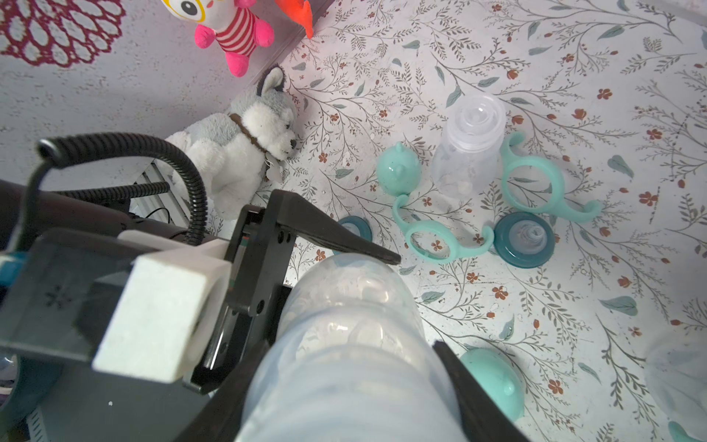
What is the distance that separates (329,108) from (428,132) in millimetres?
189

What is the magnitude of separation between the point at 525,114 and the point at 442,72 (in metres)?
0.144

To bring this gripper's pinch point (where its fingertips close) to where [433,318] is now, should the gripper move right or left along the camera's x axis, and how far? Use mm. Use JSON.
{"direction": "right", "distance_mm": 111}

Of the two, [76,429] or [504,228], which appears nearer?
[504,228]

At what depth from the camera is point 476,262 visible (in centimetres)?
33.5

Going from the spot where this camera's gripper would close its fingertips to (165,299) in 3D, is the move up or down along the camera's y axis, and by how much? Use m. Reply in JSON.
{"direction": "up", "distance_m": 0.028}

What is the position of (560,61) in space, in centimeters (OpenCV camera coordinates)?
(31.2, -21.4, 36.6)

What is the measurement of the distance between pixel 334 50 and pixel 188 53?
0.293 meters

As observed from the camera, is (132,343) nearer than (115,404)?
Yes

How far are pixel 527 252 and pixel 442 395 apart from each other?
0.300m

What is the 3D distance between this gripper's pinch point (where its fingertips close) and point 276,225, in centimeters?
7.2

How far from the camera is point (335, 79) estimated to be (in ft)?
1.568

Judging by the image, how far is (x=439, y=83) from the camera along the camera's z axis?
0.413 m

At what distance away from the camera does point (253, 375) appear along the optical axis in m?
0.076

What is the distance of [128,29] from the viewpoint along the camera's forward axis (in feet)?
1.367

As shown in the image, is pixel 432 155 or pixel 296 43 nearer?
pixel 432 155

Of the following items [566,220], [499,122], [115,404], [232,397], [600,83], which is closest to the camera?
[232,397]

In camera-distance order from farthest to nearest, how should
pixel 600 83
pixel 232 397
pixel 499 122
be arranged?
pixel 600 83
pixel 499 122
pixel 232 397

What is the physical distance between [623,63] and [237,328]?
54.9 centimetres

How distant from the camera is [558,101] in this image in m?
0.353

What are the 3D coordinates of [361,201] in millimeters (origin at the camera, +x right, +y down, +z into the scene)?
(17, -23, 402)

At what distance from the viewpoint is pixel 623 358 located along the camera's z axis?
0.889 ft

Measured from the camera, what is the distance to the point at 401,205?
0.376m

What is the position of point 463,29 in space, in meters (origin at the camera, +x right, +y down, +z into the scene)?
(0.194, -0.300, 0.424)

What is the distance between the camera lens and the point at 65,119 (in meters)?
0.433

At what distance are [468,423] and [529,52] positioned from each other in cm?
49.4

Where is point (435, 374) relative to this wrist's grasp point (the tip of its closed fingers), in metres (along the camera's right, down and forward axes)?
(0.024, -0.007, -0.023)
